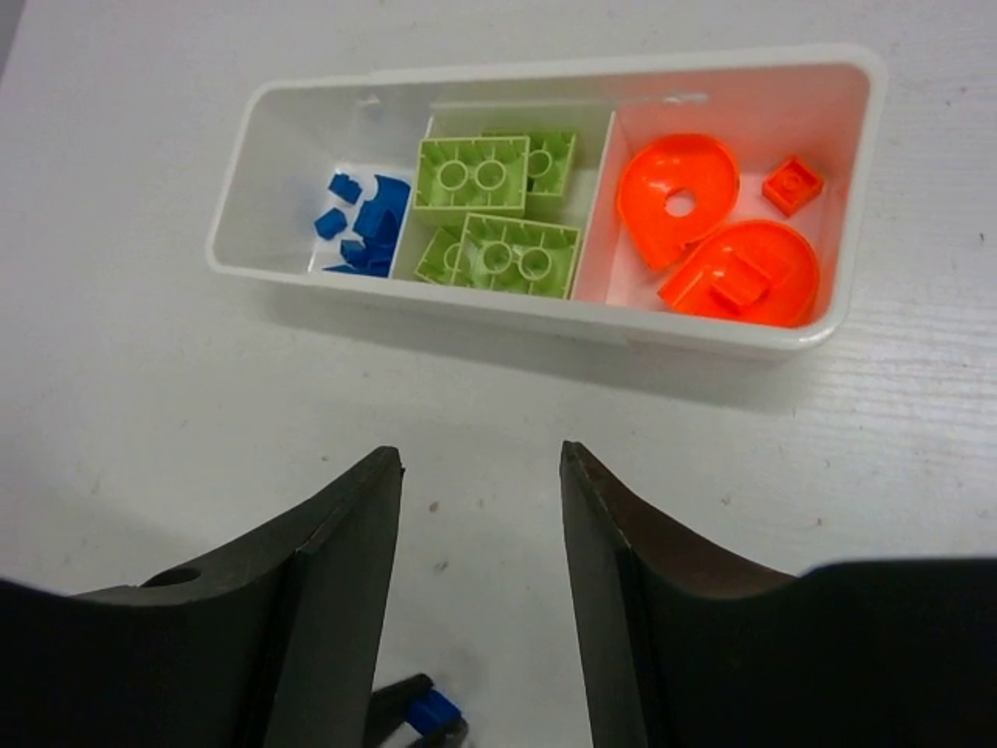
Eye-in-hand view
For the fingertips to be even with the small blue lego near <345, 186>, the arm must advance 0.210 meters.
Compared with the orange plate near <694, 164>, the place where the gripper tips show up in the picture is lower.
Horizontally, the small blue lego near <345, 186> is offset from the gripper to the left.
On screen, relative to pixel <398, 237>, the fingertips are lower.
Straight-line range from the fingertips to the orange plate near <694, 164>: 0.161 meters.
